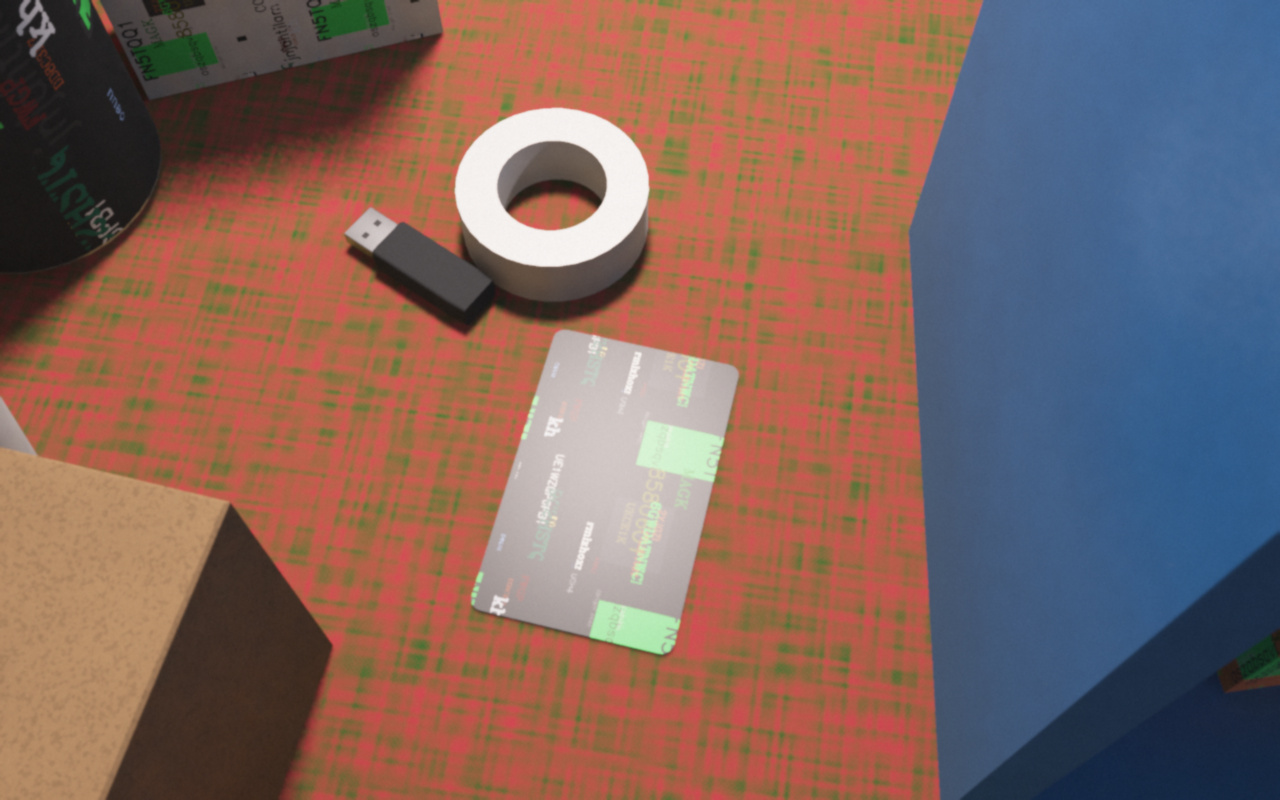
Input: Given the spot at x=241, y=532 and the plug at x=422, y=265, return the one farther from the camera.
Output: The plug at x=422, y=265
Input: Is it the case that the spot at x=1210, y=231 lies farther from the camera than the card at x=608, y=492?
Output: No
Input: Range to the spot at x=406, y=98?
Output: 0.417 m
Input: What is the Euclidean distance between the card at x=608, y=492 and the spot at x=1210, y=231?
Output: 0.206 m
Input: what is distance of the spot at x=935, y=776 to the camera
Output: 0.321 m
